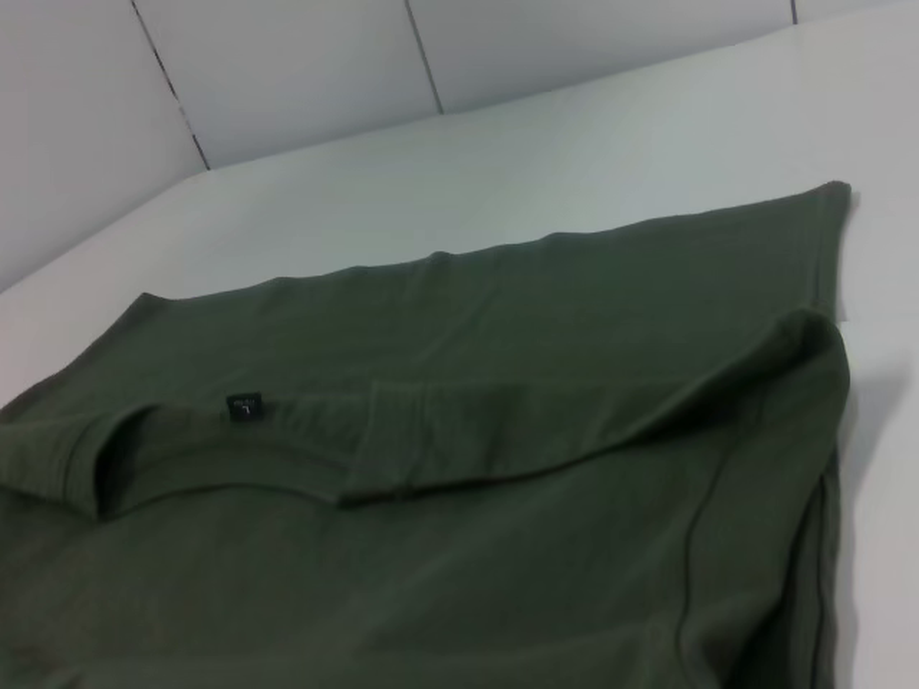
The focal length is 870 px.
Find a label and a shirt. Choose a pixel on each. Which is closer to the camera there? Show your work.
Label: at (246, 408), depth ≈ 40.9 cm
Shirt: at (474, 574), depth ≈ 29.9 cm
Compare the depths: 29.9 < 40.9
Answer: shirt
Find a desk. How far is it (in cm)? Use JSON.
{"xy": [575, 158], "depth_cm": 71.5}
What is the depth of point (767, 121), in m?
0.640
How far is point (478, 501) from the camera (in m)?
0.336
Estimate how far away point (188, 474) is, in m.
0.424
